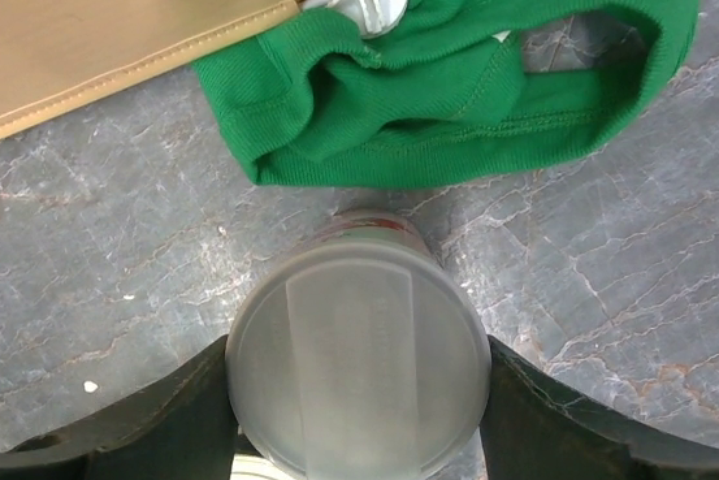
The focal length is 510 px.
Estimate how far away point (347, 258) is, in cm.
11.6
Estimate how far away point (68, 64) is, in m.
0.178
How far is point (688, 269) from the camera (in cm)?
23.3
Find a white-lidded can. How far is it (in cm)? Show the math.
Pixel: (358, 349)
Edges: (258, 449), (456, 286)
Size in the image = √((456 - 258)² + (449 - 286)²) = 256 px
Actual size ≈ 6.5 cm
Depth = focal length · actual size / size in the image = 510 · 6.5 / 256 = 12.9 cm
